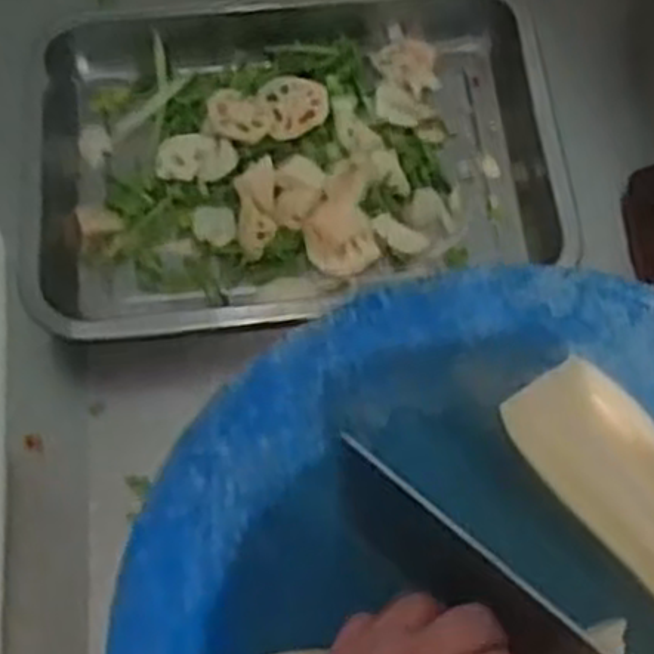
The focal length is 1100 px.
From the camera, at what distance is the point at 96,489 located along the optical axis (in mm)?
660

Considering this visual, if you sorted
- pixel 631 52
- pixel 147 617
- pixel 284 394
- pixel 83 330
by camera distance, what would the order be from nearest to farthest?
pixel 147 617, pixel 284 394, pixel 83 330, pixel 631 52

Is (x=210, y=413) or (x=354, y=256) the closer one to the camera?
(x=210, y=413)

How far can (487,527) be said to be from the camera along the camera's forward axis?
0.562 metres

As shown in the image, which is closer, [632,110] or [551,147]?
[551,147]

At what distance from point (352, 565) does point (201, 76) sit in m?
0.387

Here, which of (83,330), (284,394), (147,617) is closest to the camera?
(147,617)

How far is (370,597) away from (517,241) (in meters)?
0.284

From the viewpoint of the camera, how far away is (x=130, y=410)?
26.97 inches

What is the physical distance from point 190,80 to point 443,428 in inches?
13.30

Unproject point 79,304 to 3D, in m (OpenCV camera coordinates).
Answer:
(-0.158, -0.014, 0.713)

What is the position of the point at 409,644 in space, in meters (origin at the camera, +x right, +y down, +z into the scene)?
(0.035, 0.135, 0.459)

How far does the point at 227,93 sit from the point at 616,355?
315 mm

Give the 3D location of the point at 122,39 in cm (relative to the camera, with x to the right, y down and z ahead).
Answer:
(-14.2, -20.0, 78.5)

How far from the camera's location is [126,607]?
1.761 ft

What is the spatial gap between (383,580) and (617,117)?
1.522 feet

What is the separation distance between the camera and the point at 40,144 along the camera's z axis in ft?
2.410

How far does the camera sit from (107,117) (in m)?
0.784

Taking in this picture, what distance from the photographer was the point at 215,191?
2.417 feet

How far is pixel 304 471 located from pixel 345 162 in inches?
9.45

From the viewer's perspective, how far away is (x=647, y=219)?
72.3 cm

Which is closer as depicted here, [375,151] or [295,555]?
[295,555]

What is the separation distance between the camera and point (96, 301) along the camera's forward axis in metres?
0.716
